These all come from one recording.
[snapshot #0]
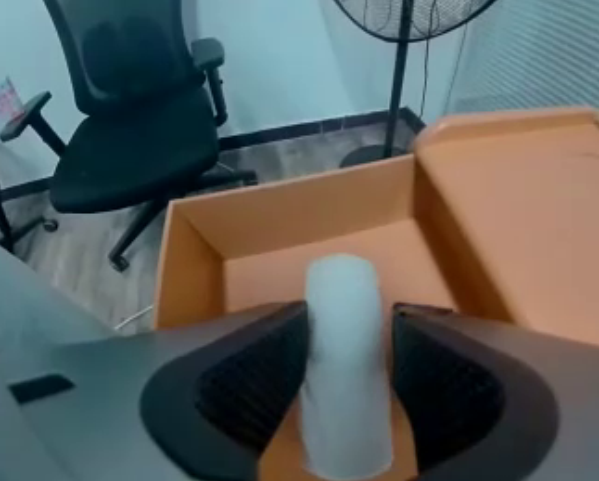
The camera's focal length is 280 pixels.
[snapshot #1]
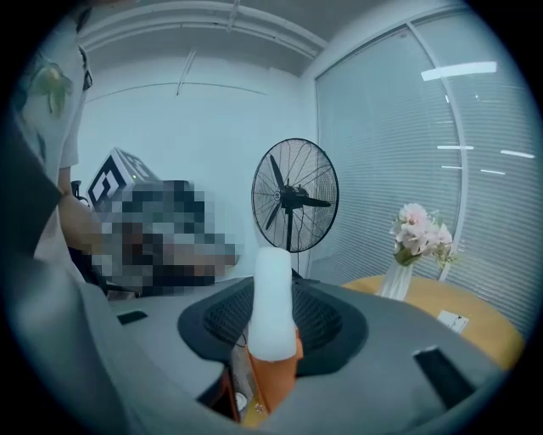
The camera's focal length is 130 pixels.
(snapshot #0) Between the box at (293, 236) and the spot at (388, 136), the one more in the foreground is the box at (293, 236).
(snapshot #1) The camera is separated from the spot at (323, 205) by 0.64 meters.
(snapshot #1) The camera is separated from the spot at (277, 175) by 0.89 meters.
